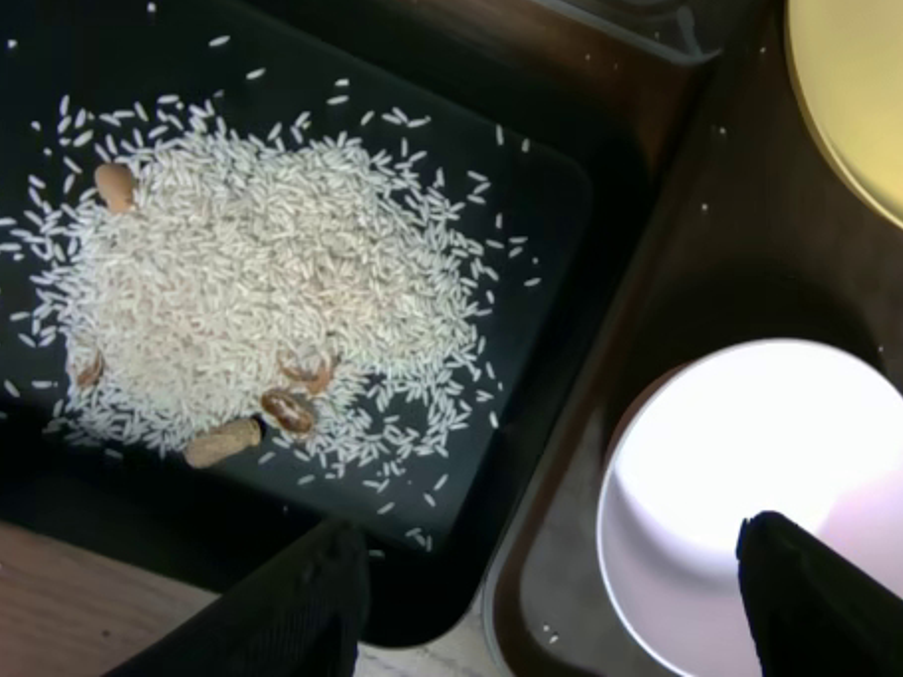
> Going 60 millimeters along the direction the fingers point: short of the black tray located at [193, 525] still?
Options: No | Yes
Yes
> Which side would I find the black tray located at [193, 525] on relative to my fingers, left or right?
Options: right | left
left
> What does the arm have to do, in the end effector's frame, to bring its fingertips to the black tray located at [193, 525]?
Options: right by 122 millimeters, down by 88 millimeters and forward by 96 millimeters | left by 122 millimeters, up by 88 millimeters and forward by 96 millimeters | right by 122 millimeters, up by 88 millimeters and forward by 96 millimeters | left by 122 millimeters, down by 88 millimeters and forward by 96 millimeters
left by 122 millimeters, down by 88 millimeters and forward by 96 millimeters
